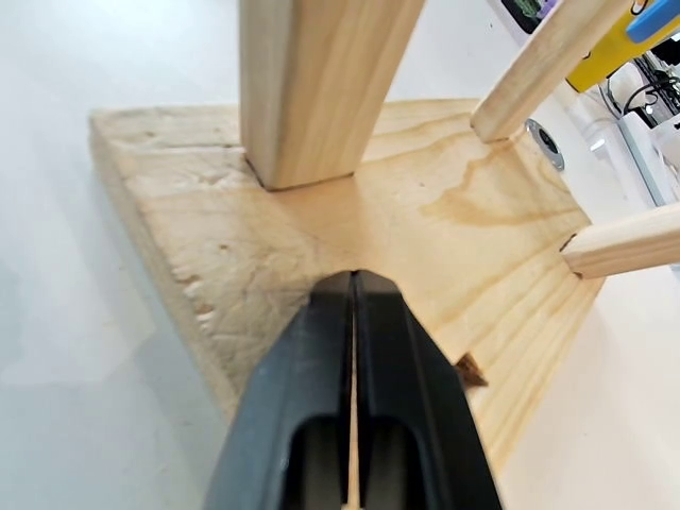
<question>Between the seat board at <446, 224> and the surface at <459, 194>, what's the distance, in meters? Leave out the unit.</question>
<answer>0.024</answer>
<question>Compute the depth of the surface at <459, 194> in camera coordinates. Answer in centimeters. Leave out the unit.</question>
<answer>15.6</answer>
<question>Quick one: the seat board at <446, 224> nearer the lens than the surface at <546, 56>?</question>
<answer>Yes</answer>
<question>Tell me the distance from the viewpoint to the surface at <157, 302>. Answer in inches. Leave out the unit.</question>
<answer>4.0</answer>
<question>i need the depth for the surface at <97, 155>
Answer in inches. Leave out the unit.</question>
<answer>3.7</answer>
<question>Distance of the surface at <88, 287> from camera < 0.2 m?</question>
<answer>Yes</answer>
